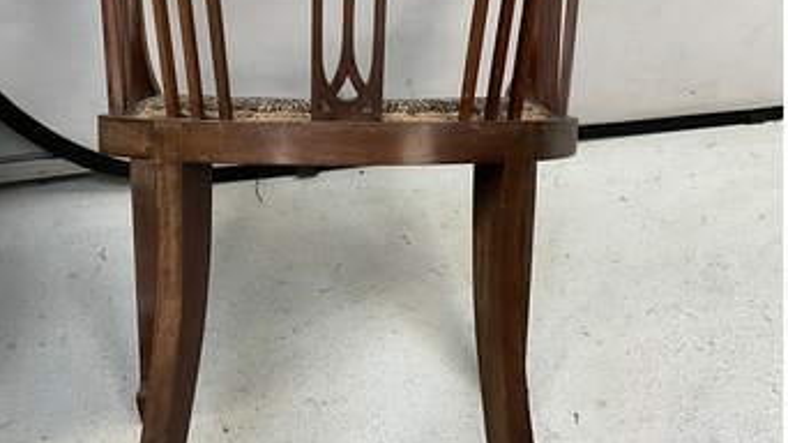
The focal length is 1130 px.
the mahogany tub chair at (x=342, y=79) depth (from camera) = 108.4 cm
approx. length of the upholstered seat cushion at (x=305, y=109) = 44.7 cm
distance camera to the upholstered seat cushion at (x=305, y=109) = 119.6 cm
